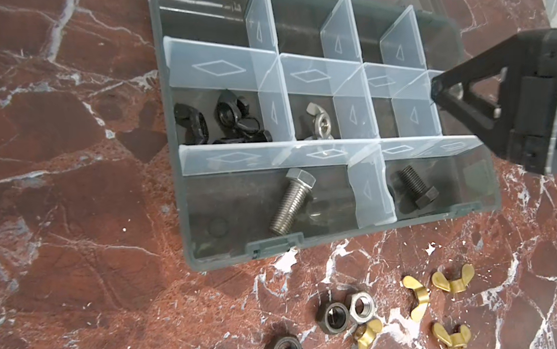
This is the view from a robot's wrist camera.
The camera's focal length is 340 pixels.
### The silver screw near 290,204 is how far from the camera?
26.8 cm

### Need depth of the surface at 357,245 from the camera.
29.7 cm

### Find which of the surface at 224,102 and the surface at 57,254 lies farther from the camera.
the surface at 224,102

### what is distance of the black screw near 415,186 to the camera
31.7 cm

